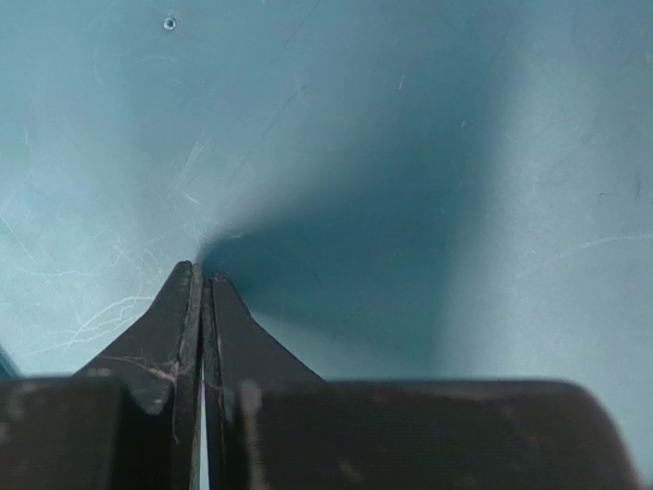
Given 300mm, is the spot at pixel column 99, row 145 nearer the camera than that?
Yep.
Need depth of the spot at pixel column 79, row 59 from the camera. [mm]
About 148mm.
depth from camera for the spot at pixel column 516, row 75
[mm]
About 137mm.
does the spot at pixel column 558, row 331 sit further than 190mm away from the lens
Nope.
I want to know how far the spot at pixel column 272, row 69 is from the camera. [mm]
About 143mm.
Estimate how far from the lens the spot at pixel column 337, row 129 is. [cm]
About 14.5cm.
